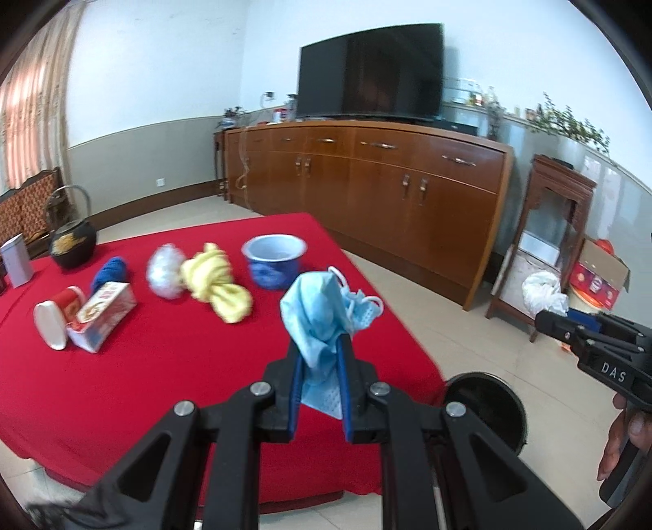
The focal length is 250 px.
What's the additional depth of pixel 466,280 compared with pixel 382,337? 0.747 m.
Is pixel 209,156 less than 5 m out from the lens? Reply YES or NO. YES.
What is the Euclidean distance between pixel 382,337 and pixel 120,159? 2.865 m.
